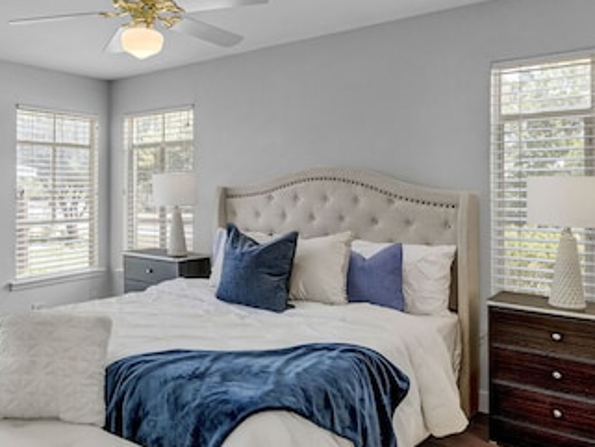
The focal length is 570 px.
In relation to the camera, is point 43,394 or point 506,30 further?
point 506,30

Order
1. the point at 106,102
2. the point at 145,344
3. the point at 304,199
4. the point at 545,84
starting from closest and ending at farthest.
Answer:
the point at 145,344, the point at 545,84, the point at 304,199, the point at 106,102

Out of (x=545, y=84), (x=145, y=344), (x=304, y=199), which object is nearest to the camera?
(x=145, y=344)

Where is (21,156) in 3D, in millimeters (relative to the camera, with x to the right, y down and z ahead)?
(-2559, -617, 4923)

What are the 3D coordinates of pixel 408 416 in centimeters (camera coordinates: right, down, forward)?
(50, 91, 292)

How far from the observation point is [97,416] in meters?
2.19

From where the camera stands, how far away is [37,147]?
507cm

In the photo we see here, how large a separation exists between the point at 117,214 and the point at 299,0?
3.17 metres

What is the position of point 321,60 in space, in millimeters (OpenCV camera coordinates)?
(163, -1263, 4476)

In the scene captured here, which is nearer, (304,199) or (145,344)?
(145,344)

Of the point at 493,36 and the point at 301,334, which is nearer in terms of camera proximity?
the point at 301,334

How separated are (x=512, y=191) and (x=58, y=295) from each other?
402 centimetres

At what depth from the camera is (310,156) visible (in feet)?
15.0

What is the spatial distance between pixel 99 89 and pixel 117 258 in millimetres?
1783

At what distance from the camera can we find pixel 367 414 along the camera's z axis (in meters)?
2.51

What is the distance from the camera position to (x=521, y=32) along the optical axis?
3758 mm

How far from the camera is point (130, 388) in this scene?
2.22 metres

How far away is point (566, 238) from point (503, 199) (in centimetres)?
60

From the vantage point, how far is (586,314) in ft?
10.7

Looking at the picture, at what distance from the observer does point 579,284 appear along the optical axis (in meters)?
3.37

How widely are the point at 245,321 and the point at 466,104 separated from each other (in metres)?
2.03

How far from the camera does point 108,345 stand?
2.46 m

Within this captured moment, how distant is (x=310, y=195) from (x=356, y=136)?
553mm
